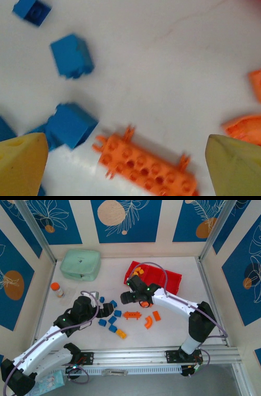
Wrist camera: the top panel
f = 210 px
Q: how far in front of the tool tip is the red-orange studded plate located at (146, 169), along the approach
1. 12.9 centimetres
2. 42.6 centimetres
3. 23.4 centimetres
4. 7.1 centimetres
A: 4.
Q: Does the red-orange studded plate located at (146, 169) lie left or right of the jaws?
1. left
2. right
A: 2.
